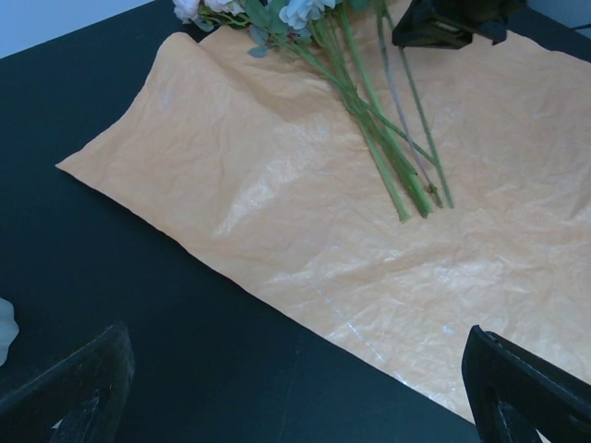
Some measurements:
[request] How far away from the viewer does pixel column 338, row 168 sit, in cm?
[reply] 39.8 cm or so.
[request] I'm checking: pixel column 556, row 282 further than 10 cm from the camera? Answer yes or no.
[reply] Yes.
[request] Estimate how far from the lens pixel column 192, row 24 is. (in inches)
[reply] The depth is 20.6 in.
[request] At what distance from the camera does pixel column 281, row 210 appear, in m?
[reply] Around 0.369 m.
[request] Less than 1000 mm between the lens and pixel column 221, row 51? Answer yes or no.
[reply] Yes.
